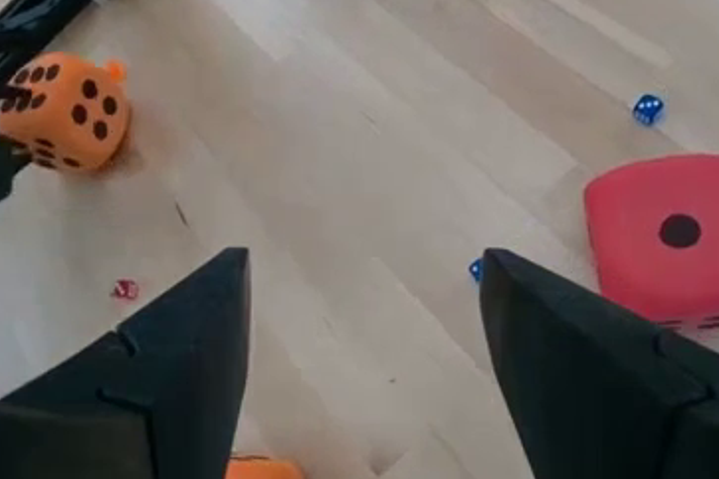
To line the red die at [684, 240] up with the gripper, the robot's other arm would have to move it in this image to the left.
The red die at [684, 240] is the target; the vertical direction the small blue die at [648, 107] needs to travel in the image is down.
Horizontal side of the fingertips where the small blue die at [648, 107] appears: right
